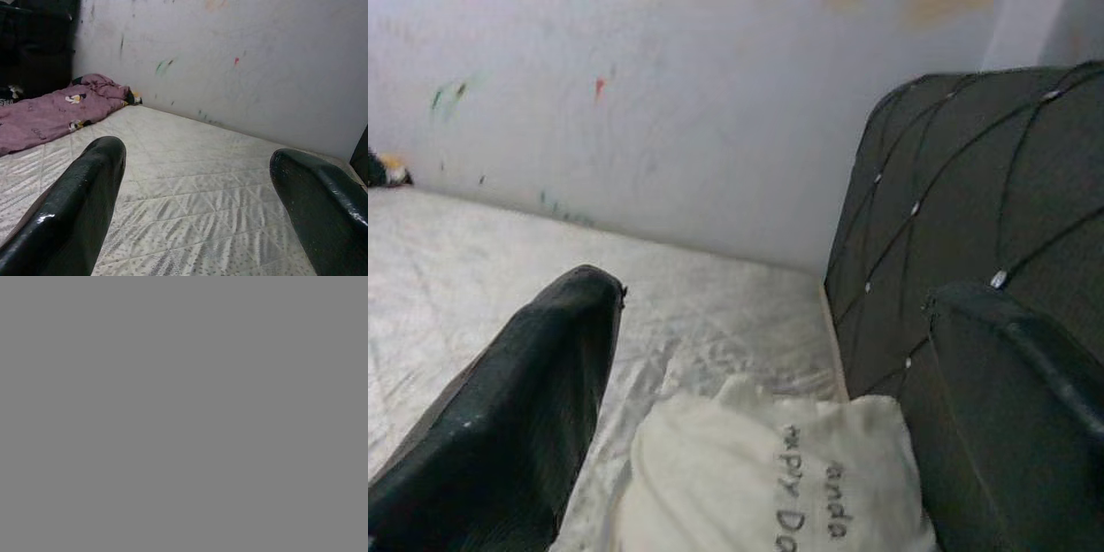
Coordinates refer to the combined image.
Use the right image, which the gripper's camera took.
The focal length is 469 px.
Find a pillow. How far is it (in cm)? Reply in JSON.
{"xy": [769, 482], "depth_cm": 41.1}
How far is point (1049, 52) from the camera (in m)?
0.884
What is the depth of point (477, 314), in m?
0.840
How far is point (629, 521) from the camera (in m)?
0.363
